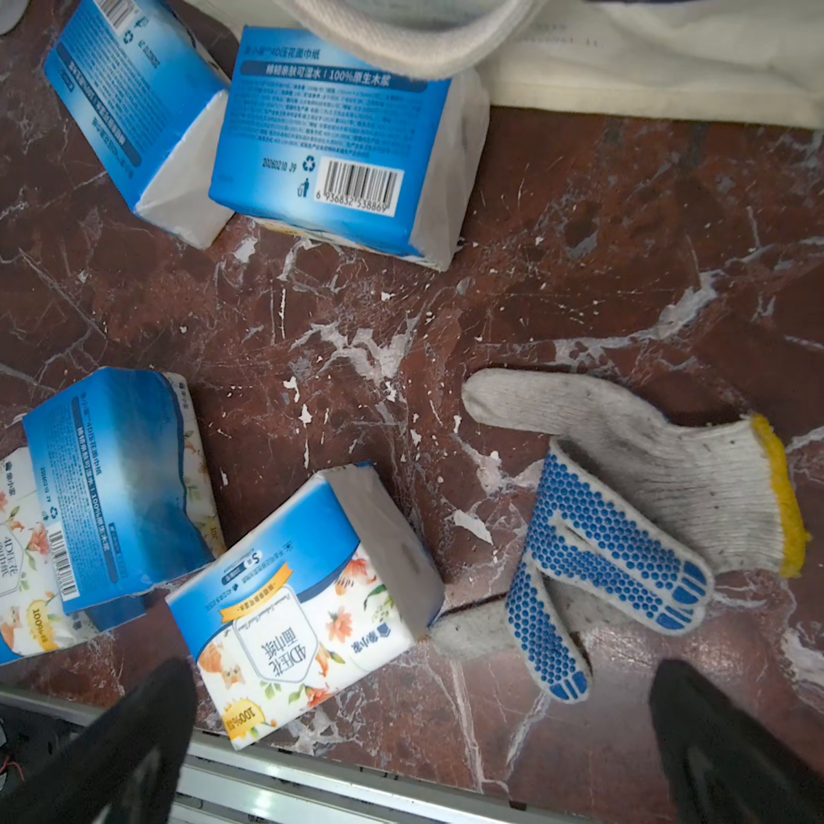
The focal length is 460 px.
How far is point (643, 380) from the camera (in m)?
0.249
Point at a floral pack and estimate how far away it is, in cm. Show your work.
Position in the image: (312, 605)
Opposite edges: (256, 527), (351, 684)
Size in the image = √((351 - 256)² + (684 - 527)²) = 184 px
Actual size ≈ 8.9 cm
Depth = focal length · actual size / size in the image = 460 · 8.9 / 184 = 22.2 cm
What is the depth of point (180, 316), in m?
0.361
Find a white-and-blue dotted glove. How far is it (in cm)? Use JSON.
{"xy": [631, 493], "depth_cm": 23.8}
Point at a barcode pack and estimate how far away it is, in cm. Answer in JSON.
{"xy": [338, 143], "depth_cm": 22.8}
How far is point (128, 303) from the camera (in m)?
0.381
